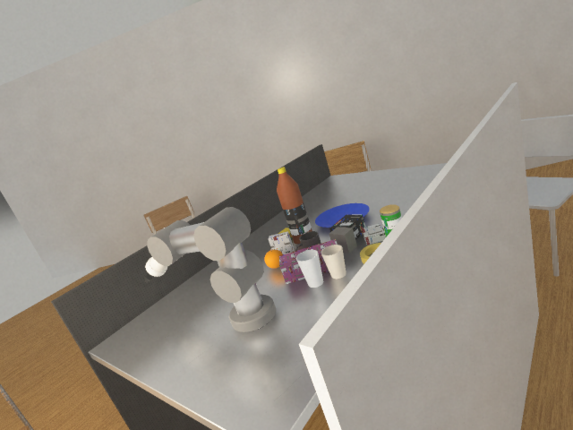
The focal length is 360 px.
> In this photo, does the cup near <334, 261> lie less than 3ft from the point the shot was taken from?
No
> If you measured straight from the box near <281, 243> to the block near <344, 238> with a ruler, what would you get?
0.9ft
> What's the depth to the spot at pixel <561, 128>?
7.0ft
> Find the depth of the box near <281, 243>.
4.6ft
